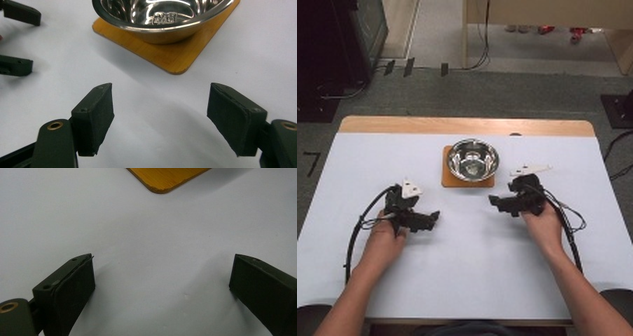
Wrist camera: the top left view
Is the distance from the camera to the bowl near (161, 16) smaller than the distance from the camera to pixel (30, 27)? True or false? true
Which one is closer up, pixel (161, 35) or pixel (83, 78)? pixel (161, 35)
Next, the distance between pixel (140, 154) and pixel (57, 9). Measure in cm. 24.9
